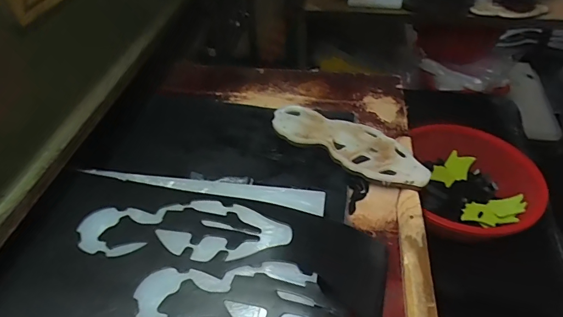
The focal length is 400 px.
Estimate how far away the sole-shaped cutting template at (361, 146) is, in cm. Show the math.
Edges: (275, 110), (427, 183)
True size ~ 28.2 cm
Size in the image = sqrt((427 - 275)**2 + (183 - 110)**2) = 169 px
Depth = focal length * true size / size in the image = 400 * 28.2 / 169 = 66.7 cm
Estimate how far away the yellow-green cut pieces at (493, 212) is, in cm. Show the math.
Edges: (460, 217), (526, 206)
True size ~ 18.4 cm
Size in the image = sqrt((526 - 460)**2 + (217 - 206)**2) = 67 px
Depth = focal length * true size / size in the image = 400 * 18.4 / 67 = 109.9 cm
